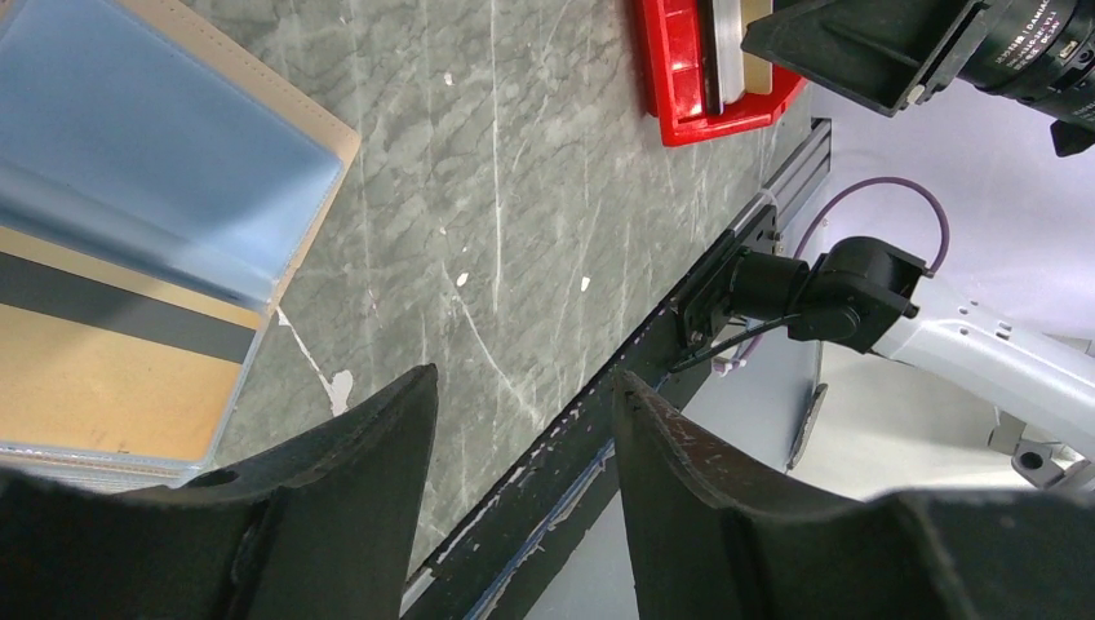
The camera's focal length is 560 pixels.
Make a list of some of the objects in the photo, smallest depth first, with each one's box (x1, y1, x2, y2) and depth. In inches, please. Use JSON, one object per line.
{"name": "cardboard box", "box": [0, 0, 360, 484], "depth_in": 6.7}
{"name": "red plastic tray", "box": [637, 0, 806, 146], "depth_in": 12.5}

